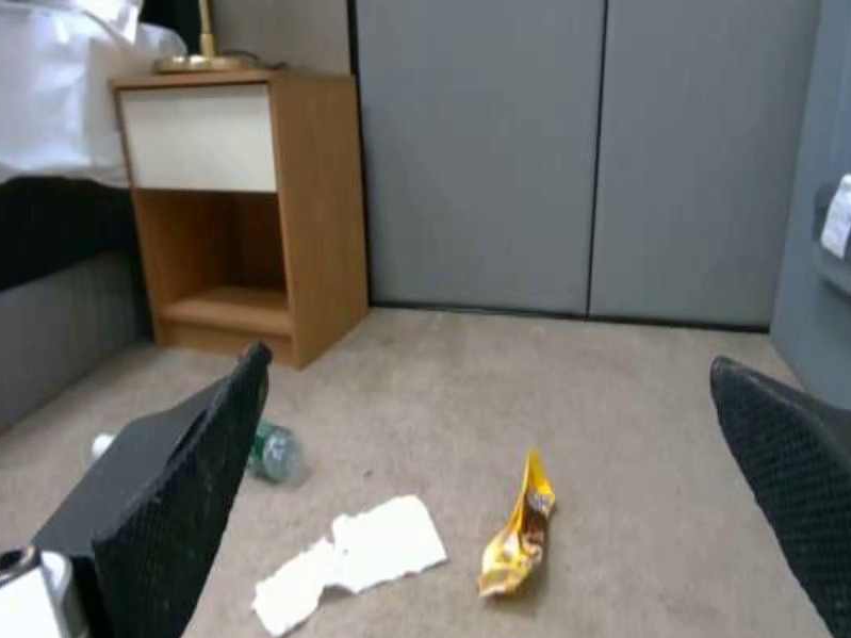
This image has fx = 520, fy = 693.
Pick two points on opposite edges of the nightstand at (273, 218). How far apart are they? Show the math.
Physical span: about 49.0 cm
Opposite edges: (137, 226), (364, 213)
Span in the image = sqrt((364 - 137)^2 + (226 - 213)^2) = 227 px
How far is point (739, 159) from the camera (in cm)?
111.4
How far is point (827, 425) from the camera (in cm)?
9.0
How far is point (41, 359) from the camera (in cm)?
97.0
